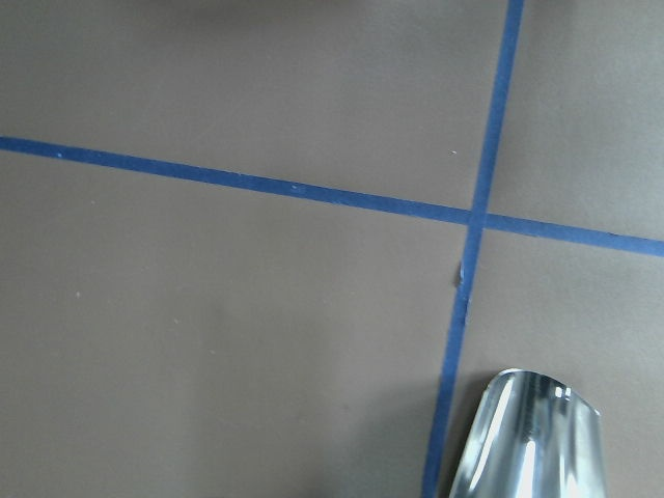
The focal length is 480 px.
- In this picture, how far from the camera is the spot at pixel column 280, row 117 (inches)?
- 12.7 in
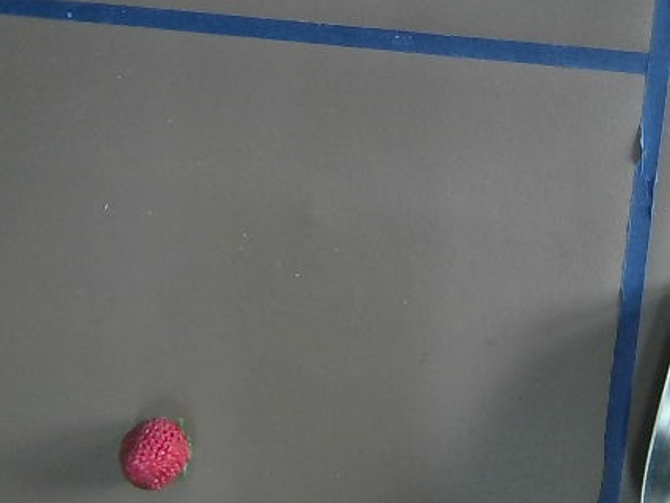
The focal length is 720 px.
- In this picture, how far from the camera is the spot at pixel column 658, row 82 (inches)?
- 12.6 in
